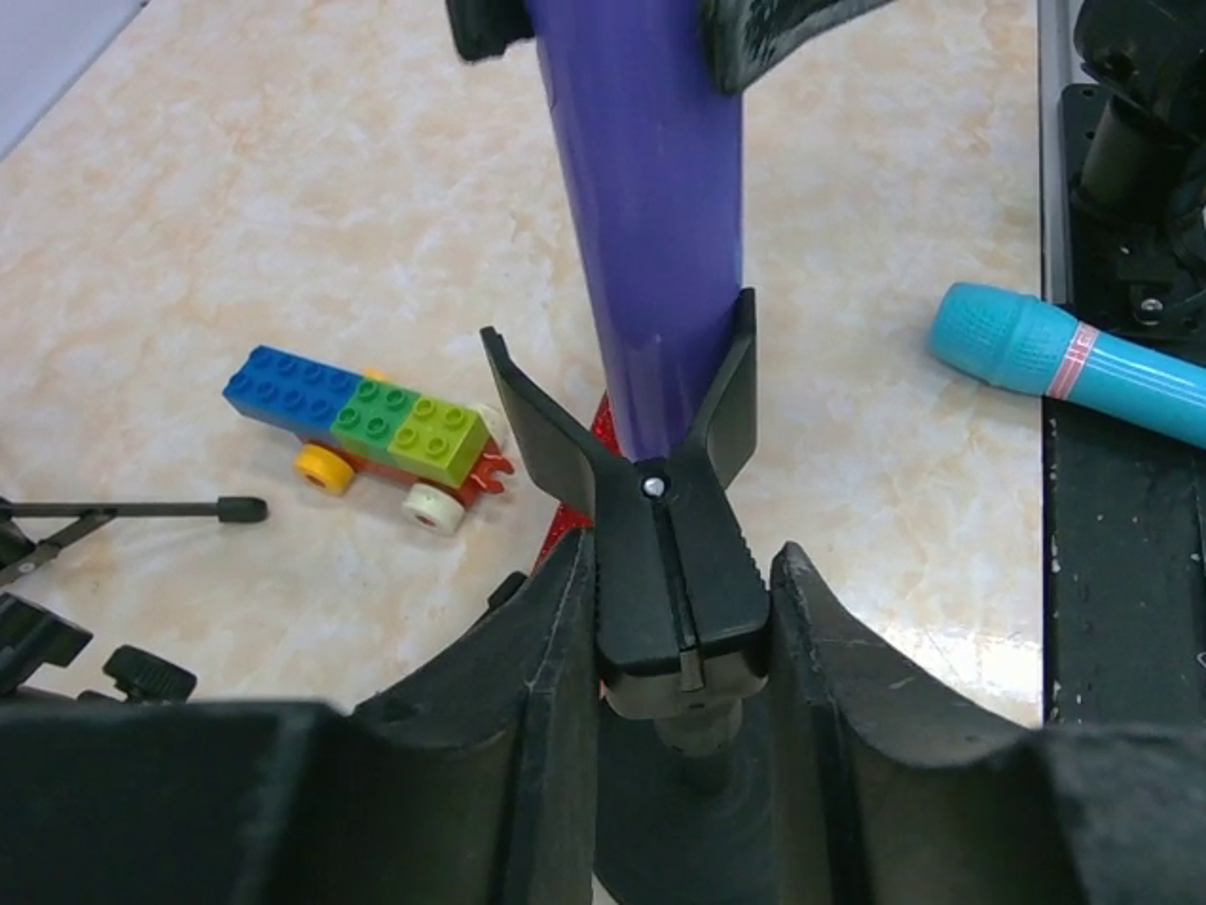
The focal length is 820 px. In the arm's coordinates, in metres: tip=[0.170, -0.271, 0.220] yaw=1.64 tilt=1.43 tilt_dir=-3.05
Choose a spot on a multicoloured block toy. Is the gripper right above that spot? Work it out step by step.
Multicoloured block toy: at (370, 427)
Going straight down, the gripper lands at: (684, 562)
Error right in the picture ≈ -0.162 m
Error up in the picture ≈ 0.145 m
Picture right, in the arm's axes = (cos(yaw), sin(yaw)) = (cos(1.64), sin(1.64)) = (-0.069, 0.998)
Picture up, in the arm's axes = (-sin(yaw), cos(yaw)) = (-0.998, -0.069)
Move = error right × picture right + error up × picture up = -0.162 × (-0.069, 0.998) + 0.145 × (-0.998, -0.069) = (-0.134, -0.172) m
Goal = tip + move = (0.170, -0.271) + (-0.134, -0.172) = (0.036, -0.443) m
Length of the move = √((-0.134)² + (-0.172)²) = 0.218 m
Lined up (within 0.02 m)? 0.218 ≥ 0.02, so no
